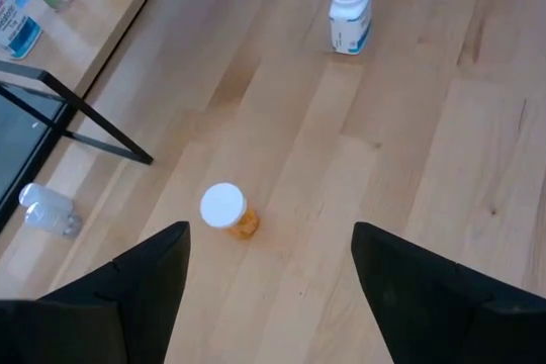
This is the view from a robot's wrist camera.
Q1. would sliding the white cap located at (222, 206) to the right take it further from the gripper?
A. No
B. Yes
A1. A. No

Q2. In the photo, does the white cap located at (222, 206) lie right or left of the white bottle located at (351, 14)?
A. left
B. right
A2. A. left

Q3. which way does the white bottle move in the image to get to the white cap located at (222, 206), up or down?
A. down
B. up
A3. A. down

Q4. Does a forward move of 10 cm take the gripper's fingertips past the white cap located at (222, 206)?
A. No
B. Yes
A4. A. No

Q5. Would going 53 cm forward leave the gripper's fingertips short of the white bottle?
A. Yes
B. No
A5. B. No

